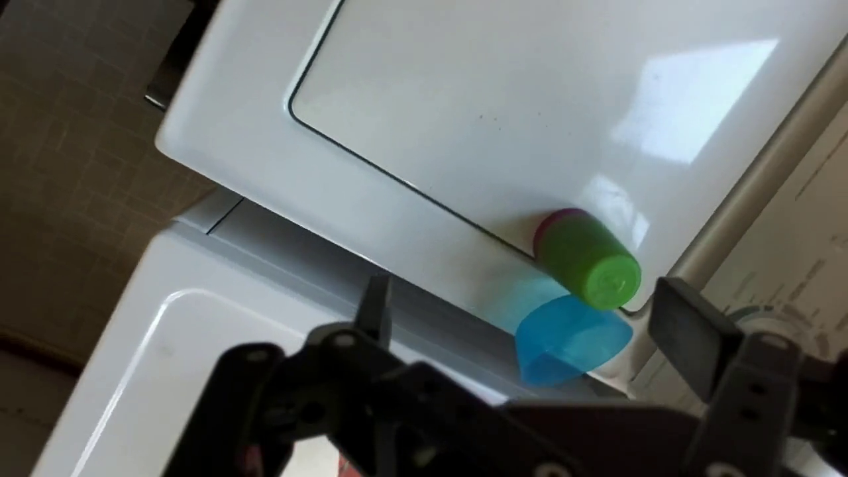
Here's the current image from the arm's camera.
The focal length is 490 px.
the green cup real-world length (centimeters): 11
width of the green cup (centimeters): 6
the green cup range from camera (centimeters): 42
